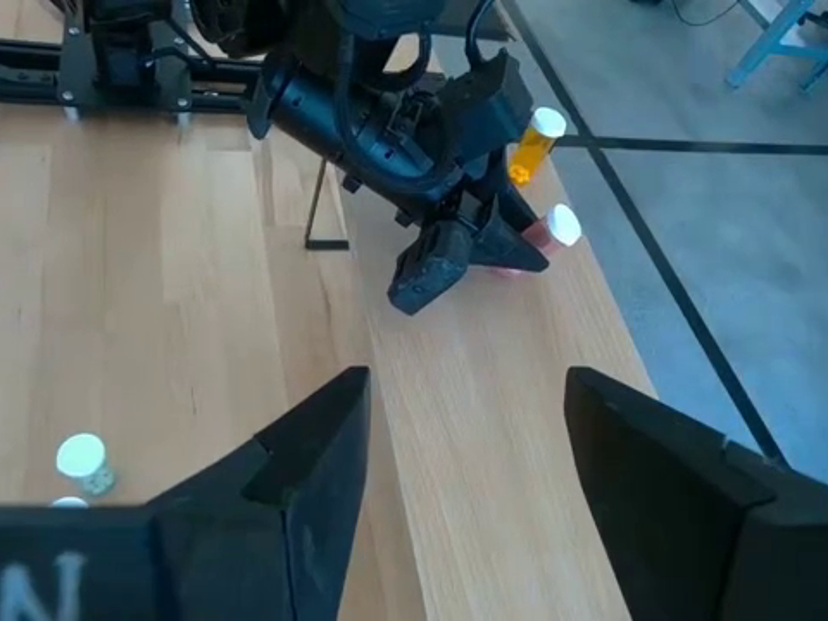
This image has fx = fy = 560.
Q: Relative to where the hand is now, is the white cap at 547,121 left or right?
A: Right
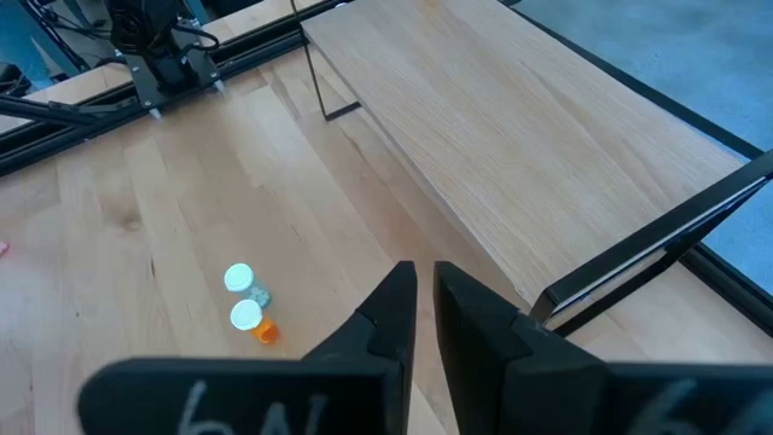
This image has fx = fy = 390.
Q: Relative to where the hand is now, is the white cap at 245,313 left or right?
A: Left
